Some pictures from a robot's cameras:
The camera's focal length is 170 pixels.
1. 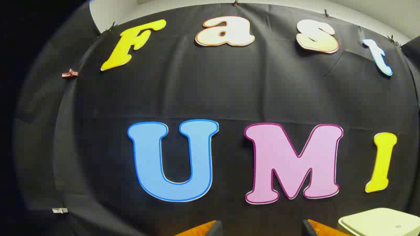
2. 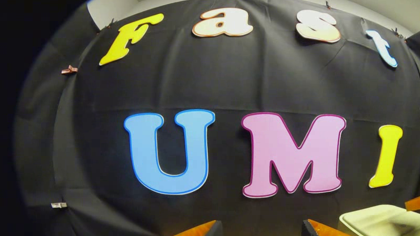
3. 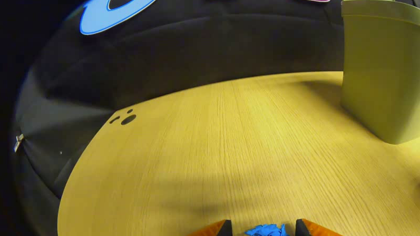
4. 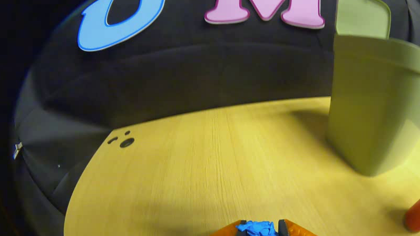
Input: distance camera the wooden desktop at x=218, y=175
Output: approx. 11.6 inches
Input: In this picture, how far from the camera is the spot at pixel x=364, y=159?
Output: approx. 8.0 inches
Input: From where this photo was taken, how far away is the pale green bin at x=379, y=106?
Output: approx. 6.4 inches
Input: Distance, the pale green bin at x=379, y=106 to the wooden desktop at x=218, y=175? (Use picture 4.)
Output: approx. 12.4 inches
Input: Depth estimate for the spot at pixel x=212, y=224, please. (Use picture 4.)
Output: approx. 7.8 inches
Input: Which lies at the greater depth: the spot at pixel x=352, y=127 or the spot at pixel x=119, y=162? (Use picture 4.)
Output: the spot at pixel x=119, y=162
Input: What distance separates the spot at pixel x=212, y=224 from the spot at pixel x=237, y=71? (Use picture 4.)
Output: approx. 17.1 inches
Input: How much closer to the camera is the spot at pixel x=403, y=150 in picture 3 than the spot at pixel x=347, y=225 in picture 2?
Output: 2.9 inches
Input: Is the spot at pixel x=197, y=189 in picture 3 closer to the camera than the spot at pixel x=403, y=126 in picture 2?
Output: yes
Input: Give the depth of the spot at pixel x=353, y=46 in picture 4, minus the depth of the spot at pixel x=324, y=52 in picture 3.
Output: -8.6 inches
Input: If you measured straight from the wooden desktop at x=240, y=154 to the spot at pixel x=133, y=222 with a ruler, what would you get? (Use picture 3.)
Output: approx. 7.4 inches
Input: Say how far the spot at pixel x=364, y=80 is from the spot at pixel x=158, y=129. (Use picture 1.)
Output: approx. 34.3 inches
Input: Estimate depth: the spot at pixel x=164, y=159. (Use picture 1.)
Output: approx. 21.7 inches
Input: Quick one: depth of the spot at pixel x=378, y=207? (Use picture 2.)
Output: approx. 8.7 inches
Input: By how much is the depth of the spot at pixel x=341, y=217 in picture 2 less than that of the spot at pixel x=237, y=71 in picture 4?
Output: 8.5 inches
